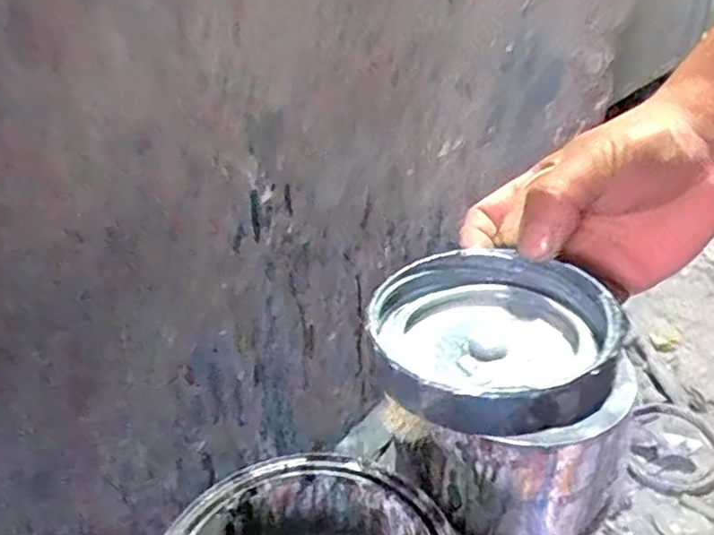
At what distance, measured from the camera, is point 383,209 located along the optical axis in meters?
0.585

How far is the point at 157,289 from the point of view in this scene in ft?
1.302

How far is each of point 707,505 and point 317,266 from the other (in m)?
0.422

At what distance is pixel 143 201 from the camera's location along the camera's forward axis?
0.366 metres

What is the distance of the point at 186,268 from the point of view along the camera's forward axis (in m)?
0.409

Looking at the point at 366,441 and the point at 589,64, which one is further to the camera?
the point at 589,64

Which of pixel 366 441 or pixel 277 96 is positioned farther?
pixel 366 441

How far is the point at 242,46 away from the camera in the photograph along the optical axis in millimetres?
383

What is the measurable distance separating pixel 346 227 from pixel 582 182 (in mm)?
282

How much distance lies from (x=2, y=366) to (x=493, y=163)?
56.3cm

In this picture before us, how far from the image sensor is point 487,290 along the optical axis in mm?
297

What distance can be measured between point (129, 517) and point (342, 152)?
11.98 inches

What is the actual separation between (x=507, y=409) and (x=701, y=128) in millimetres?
169

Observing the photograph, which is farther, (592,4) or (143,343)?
(592,4)

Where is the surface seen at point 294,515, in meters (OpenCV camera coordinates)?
(-0.041, 0.165, 0.428)

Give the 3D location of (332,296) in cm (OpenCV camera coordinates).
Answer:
(-2.1, 2.5, 56.2)

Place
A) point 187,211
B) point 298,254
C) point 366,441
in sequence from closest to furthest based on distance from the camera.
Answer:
1. point 187,211
2. point 298,254
3. point 366,441

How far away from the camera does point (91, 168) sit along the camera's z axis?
1.116 ft

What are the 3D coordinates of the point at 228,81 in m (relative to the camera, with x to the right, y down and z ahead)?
(-0.075, -0.109, 0.382)

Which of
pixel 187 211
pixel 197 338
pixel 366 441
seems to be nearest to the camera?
pixel 187 211

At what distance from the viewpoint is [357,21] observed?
1.539 feet

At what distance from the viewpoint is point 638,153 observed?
0.930 ft

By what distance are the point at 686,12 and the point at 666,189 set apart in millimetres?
1718
